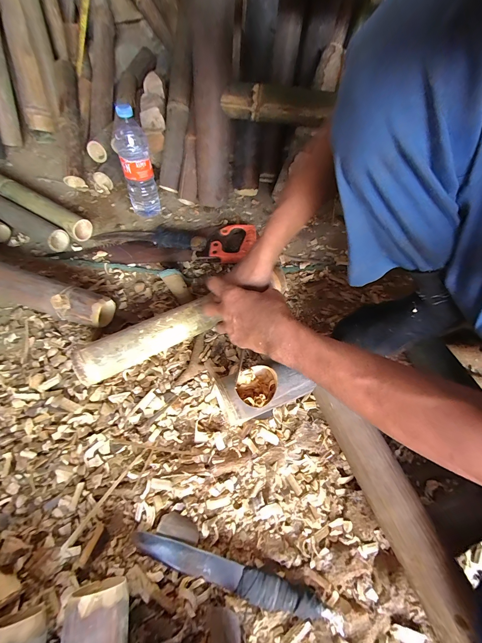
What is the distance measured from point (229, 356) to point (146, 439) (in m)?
0.199

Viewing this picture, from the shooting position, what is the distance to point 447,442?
0.720 ft

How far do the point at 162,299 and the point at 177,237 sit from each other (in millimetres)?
154

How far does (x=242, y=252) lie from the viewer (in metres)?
0.631

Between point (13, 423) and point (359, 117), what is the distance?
2.020 ft

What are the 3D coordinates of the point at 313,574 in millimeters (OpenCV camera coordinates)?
(99, 343, 368)

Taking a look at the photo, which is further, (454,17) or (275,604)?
(275,604)

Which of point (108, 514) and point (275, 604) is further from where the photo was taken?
point (108, 514)

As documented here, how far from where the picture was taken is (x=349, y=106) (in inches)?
7.51

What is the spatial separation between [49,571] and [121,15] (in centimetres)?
157.6

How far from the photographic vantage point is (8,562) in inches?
13.96

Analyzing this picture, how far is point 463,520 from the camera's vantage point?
0.353m

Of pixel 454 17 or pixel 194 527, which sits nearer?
pixel 454 17

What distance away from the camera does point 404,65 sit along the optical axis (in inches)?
6.16

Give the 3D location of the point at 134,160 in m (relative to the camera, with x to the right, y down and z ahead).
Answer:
(-0.239, -0.360, 0.605)

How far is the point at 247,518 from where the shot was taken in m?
0.399

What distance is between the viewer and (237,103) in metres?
0.571

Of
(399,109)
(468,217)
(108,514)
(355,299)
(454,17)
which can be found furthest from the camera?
(355,299)

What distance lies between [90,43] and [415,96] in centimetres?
120.8

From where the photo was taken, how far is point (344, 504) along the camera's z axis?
0.412m

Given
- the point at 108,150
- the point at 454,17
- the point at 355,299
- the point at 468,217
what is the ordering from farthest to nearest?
the point at 108,150, the point at 355,299, the point at 468,217, the point at 454,17

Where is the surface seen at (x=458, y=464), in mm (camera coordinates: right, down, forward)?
(176, 115, 219)

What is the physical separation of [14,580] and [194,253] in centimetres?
59.6
